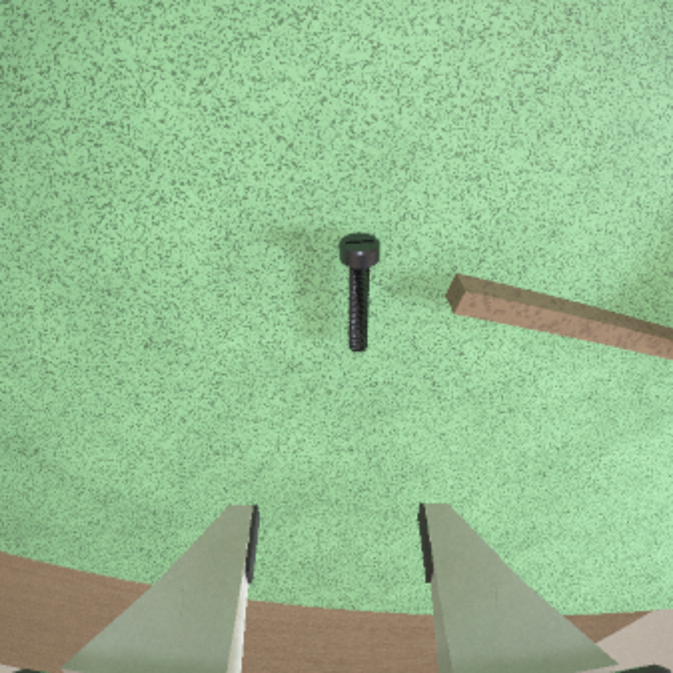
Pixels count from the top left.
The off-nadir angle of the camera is 41°.
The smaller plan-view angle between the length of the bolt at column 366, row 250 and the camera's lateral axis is 89°.
